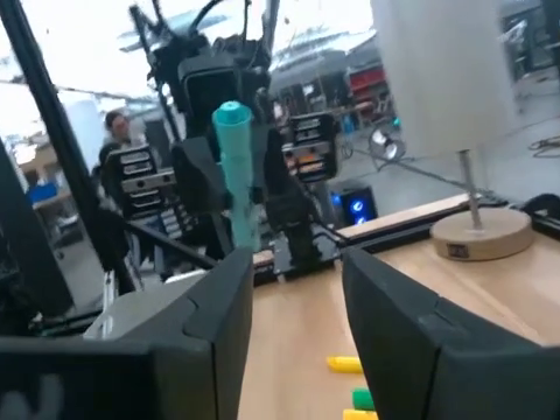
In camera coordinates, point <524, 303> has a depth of 48.0 cm.
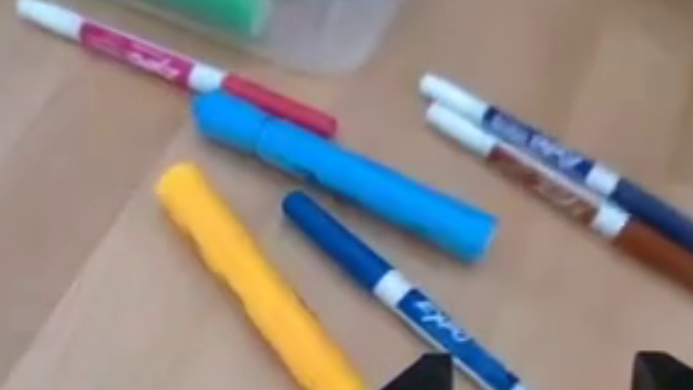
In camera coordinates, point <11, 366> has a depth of 26.3 cm.
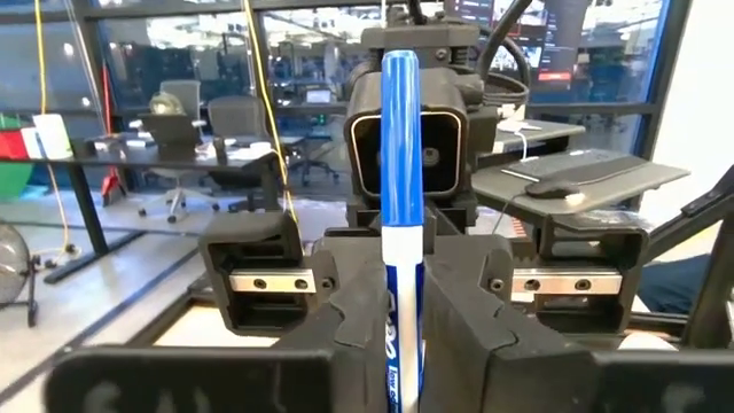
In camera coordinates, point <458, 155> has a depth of 17.0 cm.
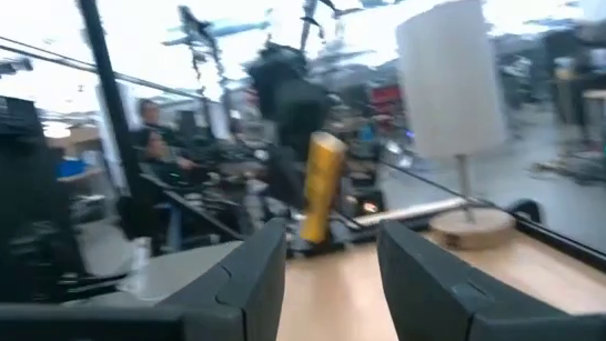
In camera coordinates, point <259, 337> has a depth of 7.0 cm.
